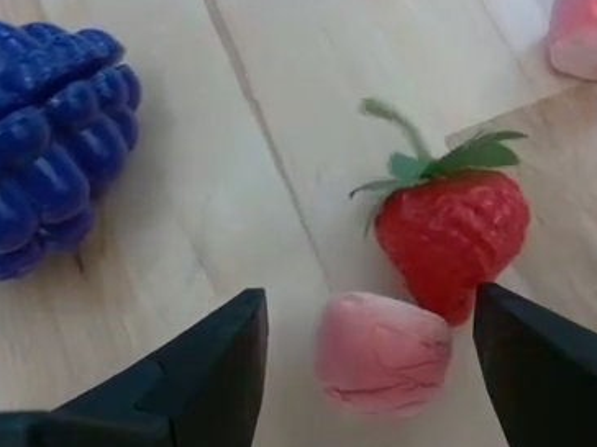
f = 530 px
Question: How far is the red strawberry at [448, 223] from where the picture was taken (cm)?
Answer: roughly 10 centimeters

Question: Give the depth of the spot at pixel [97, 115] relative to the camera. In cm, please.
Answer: roughly 11 centimeters

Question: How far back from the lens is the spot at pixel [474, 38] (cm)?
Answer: roughly 15 centimeters

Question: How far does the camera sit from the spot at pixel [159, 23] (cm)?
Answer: roughly 16 centimeters

